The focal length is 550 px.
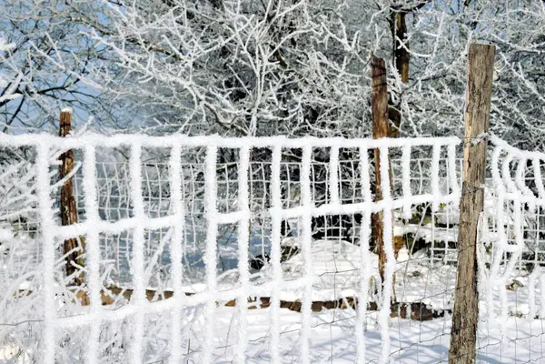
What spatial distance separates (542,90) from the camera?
8531mm

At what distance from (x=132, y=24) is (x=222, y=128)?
209 centimetres

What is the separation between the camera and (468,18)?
827 centimetres

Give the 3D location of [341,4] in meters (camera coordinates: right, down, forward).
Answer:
(0.98, -2.51, 7.78)

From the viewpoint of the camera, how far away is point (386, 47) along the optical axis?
9258mm

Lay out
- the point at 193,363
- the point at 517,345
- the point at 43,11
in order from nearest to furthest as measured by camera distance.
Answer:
1. the point at 193,363
2. the point at 517,345
3. the point at 43,11

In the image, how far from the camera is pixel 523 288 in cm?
644

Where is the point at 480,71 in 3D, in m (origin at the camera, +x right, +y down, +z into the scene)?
(1.24, -0.66, 3.27)

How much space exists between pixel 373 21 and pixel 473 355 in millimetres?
6639

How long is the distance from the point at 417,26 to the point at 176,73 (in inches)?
131

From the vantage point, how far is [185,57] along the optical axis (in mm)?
7078

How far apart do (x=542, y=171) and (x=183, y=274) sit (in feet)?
18.1

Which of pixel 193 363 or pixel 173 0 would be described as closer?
pixel 193 363

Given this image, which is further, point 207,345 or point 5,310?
point 5,310

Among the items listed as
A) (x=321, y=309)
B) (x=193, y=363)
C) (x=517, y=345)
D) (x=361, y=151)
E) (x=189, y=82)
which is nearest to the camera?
(x=361, y=151)

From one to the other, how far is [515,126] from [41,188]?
28.2 feet

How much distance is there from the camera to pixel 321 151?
28.9 feet

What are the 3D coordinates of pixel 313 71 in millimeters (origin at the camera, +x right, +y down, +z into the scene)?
(591, -1579, 7871)

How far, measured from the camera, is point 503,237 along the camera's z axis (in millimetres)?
3457

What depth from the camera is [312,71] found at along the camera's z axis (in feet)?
25.6

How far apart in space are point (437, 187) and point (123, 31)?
19.2 ft

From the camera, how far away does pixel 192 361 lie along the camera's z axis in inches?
146

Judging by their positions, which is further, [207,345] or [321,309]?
[321,309]
